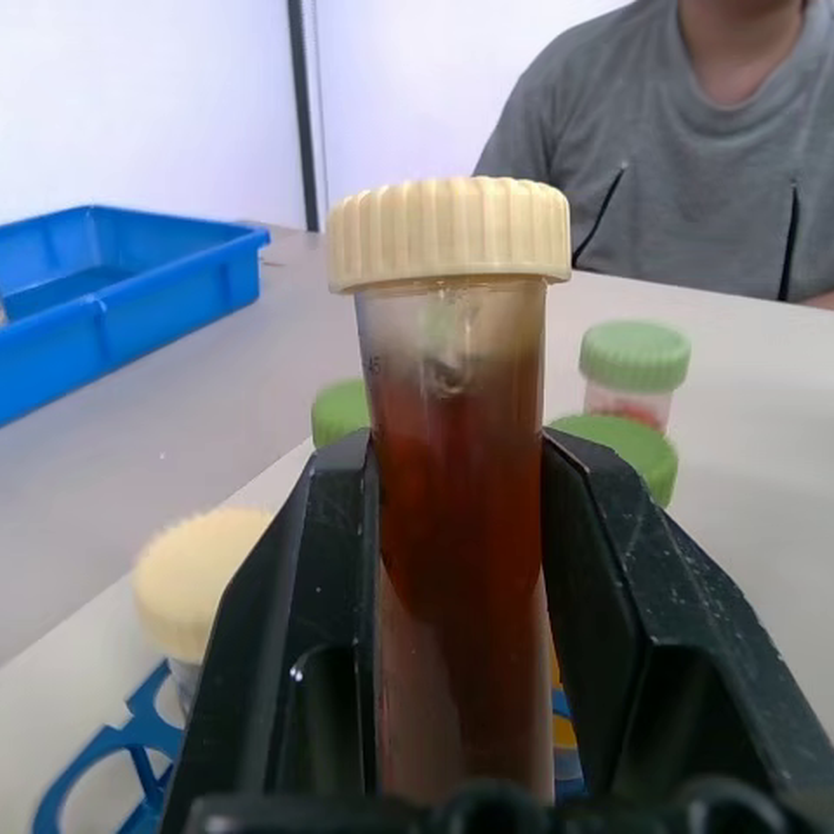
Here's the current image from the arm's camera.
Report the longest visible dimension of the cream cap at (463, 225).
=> Judging from the image, the cream cap at (463, 225) is about 3.0 cm long.
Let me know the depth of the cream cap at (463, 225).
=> The cream cap at (463, 225) is at a depth of 7.7 cm.
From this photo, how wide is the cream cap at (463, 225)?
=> The width of the cream cap at (463, 225) is 1.1 cm.
